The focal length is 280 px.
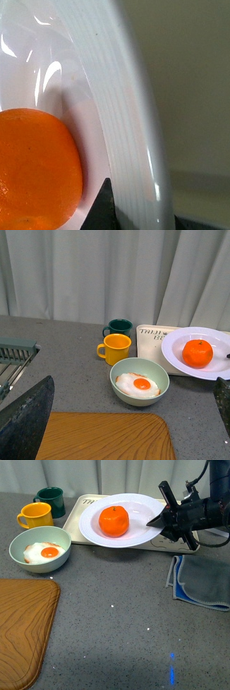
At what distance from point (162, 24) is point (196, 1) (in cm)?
2.2

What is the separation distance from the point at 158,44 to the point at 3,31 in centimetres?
10.0

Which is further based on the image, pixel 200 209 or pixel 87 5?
pixel 200 209

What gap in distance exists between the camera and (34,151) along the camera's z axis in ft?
0.446

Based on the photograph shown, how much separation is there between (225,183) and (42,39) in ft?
0.408

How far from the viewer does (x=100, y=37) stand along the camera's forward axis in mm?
65

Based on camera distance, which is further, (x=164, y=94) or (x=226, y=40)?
(x=164, y=94)

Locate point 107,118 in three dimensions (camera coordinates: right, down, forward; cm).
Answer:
(-0.2, 0.1, 7.2)

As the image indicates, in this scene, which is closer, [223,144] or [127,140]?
[127,140]

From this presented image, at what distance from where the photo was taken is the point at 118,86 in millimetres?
63

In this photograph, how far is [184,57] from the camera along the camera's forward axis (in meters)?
0.142

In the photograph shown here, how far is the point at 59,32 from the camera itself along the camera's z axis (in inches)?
5.82

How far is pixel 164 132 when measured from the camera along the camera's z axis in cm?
15.9

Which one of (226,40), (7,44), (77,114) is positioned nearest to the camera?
(226,40)

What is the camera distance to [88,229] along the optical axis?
0.072m

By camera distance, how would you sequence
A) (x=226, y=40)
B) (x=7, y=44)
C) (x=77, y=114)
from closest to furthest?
(x=226, y=40) < (x=77, y=114) < (x=7, y=44)

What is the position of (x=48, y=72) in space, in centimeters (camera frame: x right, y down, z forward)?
(-4.0, -2.6, 16.9)

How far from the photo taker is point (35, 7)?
141 mm

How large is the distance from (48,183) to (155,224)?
85 mm

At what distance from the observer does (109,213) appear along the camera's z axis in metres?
0.079

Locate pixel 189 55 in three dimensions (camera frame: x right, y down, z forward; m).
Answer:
(0.036, -0.029, 0.139)

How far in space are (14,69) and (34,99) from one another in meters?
0.027

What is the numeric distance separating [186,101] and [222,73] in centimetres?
2.3
